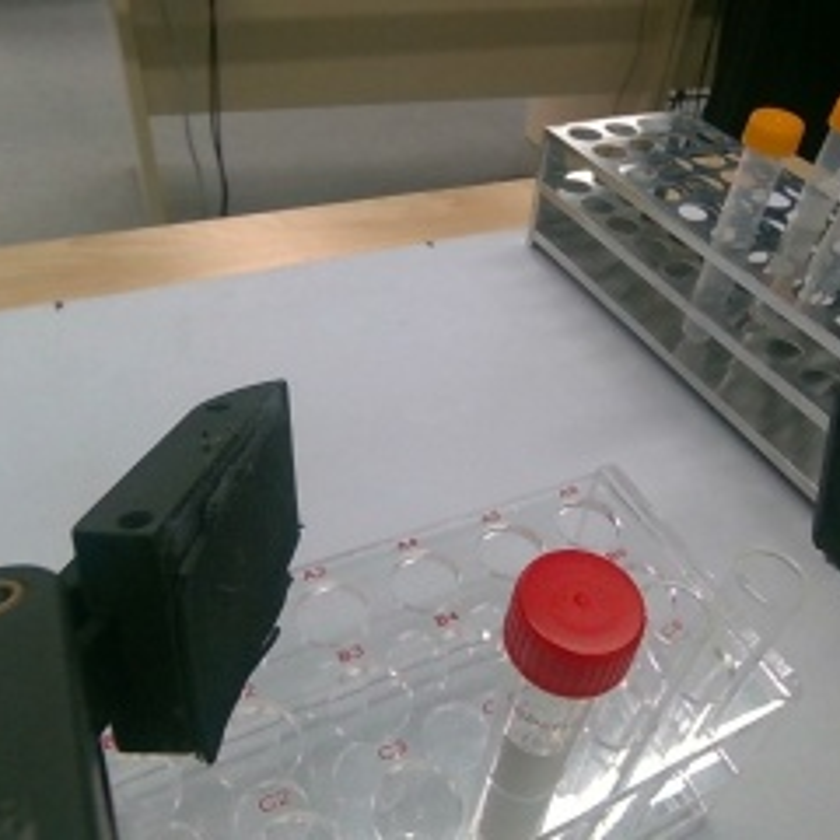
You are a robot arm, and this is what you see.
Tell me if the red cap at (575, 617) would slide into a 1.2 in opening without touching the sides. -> Yes.
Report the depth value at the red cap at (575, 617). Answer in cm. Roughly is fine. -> 11
